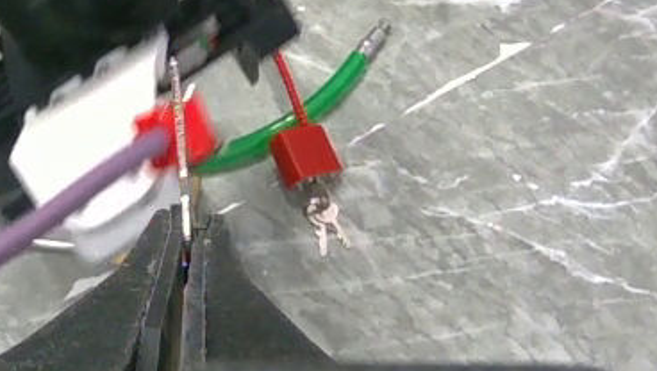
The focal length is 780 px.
nearest to cam (point [6, 220]|point [365, 313]) ... Point [6, 220].
point [365, 259] to point [6, 220] straight line ... 21.5 centimeters.
viewer distance to point [365, 259] ... 44.1 centimeters.
distance from camera to point [118, 304] ... 9.5 centimeters.
range to point [604, 127] ... 49.2 centimeters.
point [124, 4] distance to camera ... 27.8 centimeters.
